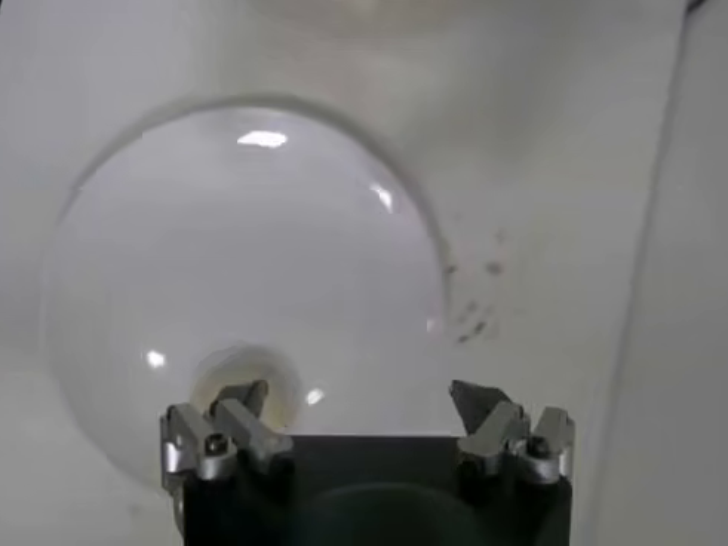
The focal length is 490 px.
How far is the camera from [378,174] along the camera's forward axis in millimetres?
407

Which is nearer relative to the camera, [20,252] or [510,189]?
[20,252]

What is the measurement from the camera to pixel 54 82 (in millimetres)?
363

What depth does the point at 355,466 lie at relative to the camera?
14.7cm

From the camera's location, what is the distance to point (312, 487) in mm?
137

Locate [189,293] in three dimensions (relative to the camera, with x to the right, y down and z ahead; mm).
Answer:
(-142, 16, 384)

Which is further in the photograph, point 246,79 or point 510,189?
point 510,189

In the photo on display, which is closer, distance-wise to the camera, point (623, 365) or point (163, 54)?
point (163, 54)

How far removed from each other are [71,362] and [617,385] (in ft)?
1.596

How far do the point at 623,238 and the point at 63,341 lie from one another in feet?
1.650

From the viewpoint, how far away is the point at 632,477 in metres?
0.448

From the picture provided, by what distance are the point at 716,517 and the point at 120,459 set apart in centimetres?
45.5

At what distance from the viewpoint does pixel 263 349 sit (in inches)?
15.73

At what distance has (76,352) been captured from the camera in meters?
0.360

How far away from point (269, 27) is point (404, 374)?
31.5 cm

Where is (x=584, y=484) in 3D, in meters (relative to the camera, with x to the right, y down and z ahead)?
(0.211, 0.203, 0.474)

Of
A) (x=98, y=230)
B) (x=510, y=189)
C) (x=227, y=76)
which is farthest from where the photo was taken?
(x=510, y=189)

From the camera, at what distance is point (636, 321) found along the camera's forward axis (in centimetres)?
48.2

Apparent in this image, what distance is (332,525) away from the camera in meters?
0.120

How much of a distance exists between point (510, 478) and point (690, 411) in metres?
0.347

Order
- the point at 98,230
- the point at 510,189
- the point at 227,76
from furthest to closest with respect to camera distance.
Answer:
the point at 510,189
the point at 227,76
the point at 98,230

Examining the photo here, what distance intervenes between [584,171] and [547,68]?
0.102 meters

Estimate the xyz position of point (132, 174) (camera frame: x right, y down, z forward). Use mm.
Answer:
(-176, -75, 359)
